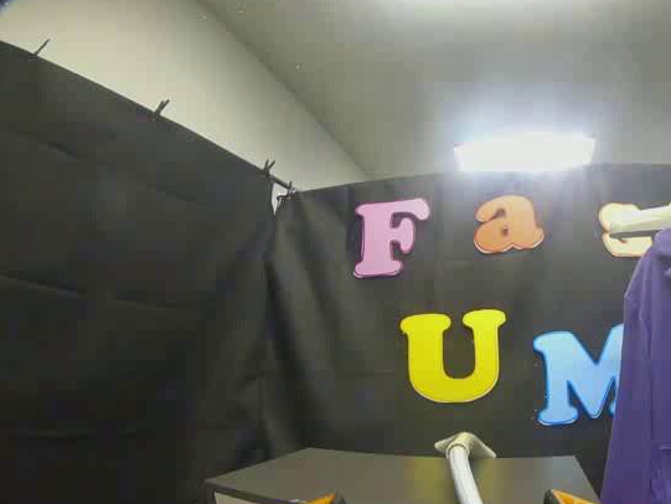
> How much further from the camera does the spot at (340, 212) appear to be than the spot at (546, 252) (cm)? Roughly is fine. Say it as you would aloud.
Thirty-one centimetres.
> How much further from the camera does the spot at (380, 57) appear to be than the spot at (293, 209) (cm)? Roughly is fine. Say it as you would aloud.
Fifty-two centimetres.
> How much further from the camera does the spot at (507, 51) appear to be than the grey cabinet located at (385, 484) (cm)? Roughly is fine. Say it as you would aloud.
One hundred forty-five centimetres.
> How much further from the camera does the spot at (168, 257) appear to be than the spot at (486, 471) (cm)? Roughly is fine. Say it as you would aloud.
Fifty-two centimetres.
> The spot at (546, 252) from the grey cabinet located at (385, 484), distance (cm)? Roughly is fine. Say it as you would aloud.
Ninety-seven centimetres.
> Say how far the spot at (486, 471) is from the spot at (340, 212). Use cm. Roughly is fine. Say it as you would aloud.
One hundred eleven centimetres.
